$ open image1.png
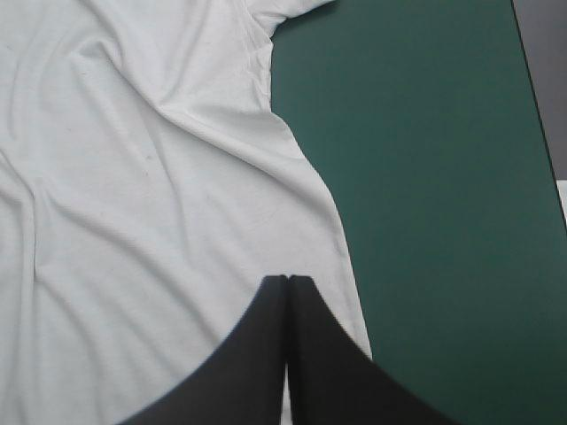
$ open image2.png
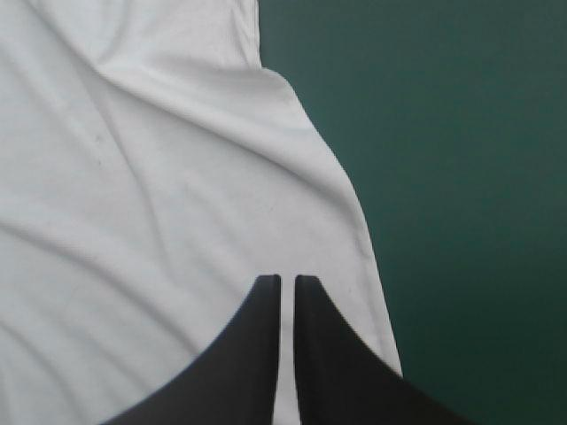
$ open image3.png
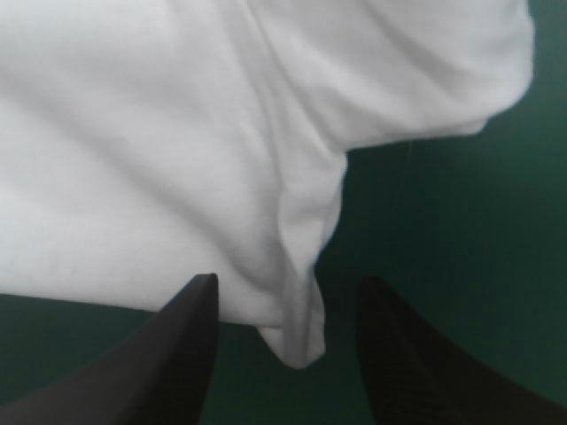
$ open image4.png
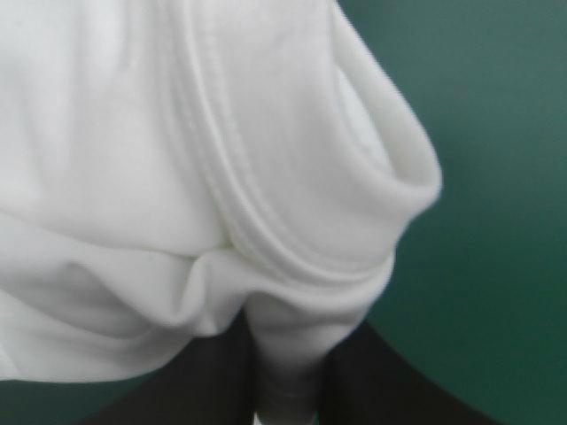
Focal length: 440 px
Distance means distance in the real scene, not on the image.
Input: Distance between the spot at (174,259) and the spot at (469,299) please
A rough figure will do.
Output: 0.10 m
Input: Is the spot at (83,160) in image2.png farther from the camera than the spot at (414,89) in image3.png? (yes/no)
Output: yes
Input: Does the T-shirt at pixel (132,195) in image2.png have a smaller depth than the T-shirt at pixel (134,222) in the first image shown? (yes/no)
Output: yes
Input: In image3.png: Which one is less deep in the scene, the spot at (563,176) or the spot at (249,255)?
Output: the spot at (563,176)
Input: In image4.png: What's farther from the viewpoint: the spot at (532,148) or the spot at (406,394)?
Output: the spot at (532,148)
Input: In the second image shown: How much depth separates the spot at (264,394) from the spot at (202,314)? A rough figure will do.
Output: 0.21 m
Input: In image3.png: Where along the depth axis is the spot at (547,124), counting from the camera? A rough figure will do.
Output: 0.10 m
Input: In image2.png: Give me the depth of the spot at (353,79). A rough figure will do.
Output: 0.28 m
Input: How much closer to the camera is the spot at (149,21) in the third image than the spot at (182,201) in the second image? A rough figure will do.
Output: 0.17 m
